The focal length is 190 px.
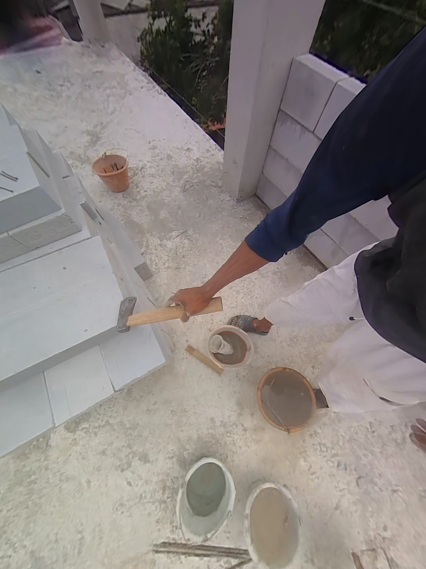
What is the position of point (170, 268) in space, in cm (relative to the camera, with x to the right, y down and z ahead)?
(-32.3, -12.1, 144.7)

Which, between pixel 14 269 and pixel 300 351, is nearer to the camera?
pixel 14 269

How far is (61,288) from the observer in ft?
2.363

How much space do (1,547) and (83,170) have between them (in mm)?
2863

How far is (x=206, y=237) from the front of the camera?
1.572m

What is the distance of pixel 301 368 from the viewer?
3.874 feet

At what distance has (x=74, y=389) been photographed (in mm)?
667

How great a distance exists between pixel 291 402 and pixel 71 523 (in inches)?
48.37

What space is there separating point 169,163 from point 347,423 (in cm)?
256.2

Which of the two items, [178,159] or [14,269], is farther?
[178,159]

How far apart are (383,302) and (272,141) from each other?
1.354 meters

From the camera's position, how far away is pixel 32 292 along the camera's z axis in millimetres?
718

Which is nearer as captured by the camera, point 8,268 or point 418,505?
point 8,268

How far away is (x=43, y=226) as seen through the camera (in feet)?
2.373

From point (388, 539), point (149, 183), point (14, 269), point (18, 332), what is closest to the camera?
point (18, 332)

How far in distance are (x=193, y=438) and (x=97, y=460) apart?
1.701ft

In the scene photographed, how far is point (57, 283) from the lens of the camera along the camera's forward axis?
0.729 meters

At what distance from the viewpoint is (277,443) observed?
1.035 meters

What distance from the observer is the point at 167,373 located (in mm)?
1151

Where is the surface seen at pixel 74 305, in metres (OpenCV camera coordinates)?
(-0.515, 0.077, 0.702)

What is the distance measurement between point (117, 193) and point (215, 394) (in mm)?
1970

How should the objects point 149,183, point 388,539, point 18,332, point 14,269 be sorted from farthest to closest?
point 149,183 > point 388,539 > point 14,269 > point 18,332

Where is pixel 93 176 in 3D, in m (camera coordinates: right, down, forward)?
(-1.253, -1.135, 1.980)
